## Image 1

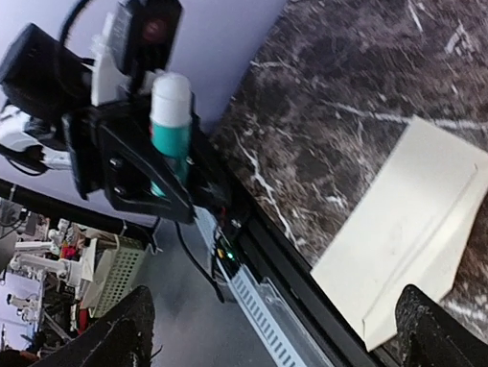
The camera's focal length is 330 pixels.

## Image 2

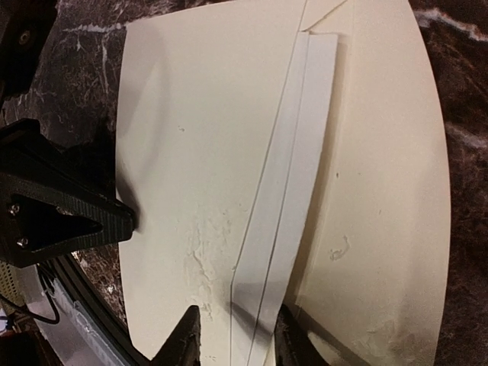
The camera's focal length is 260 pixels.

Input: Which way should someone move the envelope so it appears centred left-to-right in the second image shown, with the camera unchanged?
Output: left
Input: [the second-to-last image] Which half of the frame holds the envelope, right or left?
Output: right
